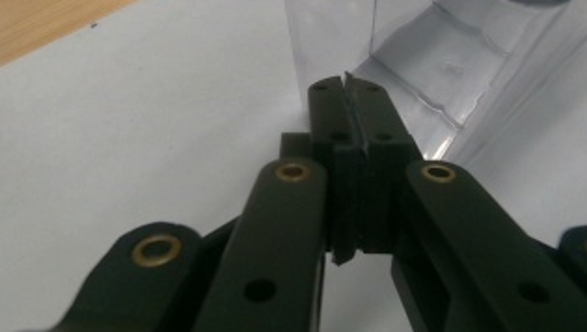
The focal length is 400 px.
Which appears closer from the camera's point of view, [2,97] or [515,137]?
[515,137]

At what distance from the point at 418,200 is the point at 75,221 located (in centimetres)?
13.0

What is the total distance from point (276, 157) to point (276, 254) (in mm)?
95

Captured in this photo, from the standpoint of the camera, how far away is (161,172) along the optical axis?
157 millimetres

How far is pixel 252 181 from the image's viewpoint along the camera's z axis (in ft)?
0.500

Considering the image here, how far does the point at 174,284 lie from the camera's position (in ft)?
0.196

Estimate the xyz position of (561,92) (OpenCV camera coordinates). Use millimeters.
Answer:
(108, -30, 155)

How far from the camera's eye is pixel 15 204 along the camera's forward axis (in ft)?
0.516

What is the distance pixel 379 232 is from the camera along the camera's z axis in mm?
91

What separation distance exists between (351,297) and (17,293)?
114mm

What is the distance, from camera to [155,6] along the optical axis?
19.4 centimetres

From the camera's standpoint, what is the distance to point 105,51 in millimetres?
185

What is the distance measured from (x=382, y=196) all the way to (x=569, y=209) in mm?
92

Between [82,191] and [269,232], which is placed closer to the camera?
[269,232]

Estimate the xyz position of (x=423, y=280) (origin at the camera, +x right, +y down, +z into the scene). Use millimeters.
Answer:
(26, 23, 79)

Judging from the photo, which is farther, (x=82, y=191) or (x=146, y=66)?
(x=146, y=66)

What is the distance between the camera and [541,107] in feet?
0.504

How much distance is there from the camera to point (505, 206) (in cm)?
14.0

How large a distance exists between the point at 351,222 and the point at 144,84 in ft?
0.404

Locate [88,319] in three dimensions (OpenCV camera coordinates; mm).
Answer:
(-26, 20, 53)

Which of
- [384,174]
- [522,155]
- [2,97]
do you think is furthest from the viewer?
[2,97]

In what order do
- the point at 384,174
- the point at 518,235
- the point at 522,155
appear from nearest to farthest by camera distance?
the point at 518,235 < the point at 384,174 < the point at 522,155

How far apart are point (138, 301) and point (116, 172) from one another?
0.374 feet
